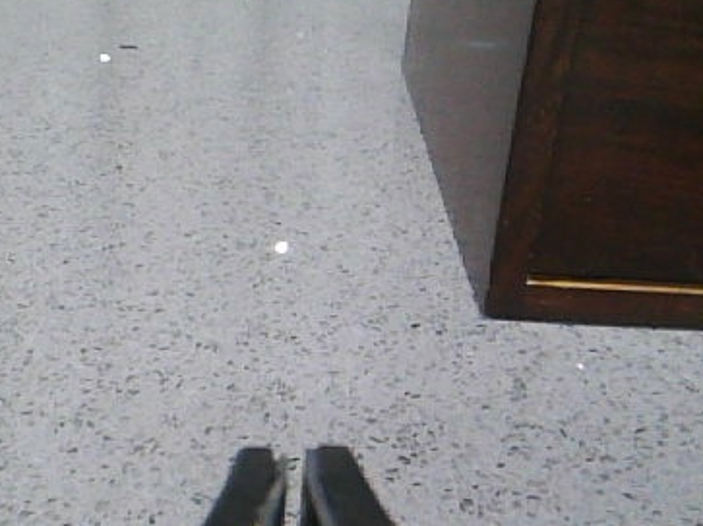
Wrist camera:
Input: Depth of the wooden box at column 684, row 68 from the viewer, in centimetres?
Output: 26.4 cm
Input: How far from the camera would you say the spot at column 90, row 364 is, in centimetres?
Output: 26.8 cm
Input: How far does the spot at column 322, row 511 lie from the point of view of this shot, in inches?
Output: 3.7 in
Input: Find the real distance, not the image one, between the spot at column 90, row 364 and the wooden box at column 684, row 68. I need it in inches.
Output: 7.2 in
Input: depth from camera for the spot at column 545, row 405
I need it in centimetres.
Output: 26.5 cm
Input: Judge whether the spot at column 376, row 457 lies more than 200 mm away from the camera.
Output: yes
